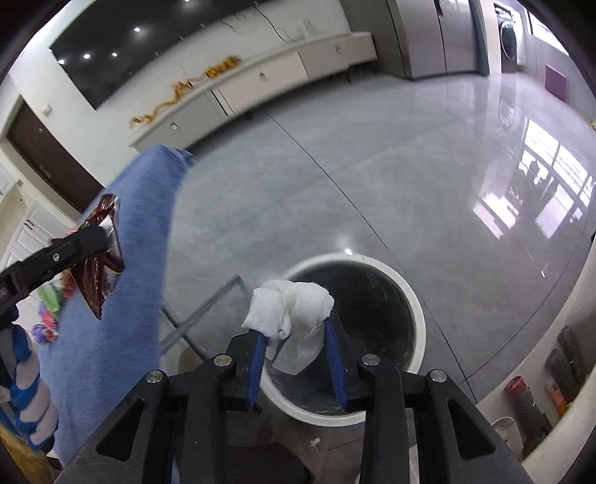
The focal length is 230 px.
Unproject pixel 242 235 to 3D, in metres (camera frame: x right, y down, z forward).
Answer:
(-0.192, -0.090, 0.838)

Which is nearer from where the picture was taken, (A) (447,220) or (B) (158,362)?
(B) (158,362)

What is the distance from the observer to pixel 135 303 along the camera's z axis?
0.665 feet

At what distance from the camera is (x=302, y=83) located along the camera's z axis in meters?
1.208

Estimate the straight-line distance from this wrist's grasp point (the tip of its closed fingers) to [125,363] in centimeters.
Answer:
17.6

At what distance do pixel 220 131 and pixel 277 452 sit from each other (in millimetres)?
1824

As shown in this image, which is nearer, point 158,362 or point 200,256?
point 158,362

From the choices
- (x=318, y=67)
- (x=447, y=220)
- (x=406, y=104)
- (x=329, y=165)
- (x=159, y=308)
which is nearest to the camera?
(x=159, y=308)

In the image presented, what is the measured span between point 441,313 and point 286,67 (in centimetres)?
155.7

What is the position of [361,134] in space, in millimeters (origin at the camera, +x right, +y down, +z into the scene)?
(307, -572, 901)

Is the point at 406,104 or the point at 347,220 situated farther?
the point at 406,104

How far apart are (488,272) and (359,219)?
0.435m

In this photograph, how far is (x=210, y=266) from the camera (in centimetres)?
82.3

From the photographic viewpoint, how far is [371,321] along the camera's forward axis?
1.413 ft

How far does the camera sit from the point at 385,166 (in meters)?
0.762

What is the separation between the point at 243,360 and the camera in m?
0.082

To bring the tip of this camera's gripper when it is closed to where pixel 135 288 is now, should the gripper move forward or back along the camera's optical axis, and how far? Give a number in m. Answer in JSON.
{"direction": "forward", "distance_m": 0.081}

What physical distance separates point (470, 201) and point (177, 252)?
1178 millimetres

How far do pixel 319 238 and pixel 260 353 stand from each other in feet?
2.083

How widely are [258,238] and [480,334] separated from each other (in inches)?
29.79

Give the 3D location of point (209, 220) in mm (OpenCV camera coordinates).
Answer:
(-375, -175, 960)

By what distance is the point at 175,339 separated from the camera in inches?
14.39

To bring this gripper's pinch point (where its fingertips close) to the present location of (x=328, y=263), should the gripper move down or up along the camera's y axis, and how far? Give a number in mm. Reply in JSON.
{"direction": "up", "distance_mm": 31}

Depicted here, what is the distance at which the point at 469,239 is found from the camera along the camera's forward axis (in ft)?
1.735

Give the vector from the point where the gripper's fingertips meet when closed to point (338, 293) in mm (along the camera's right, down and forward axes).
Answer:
(80, 26, 284)

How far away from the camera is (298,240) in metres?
0.736

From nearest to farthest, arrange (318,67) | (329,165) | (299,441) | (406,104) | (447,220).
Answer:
(299,441)
(447,220)
(329,165)
(406,104)
(318,67)
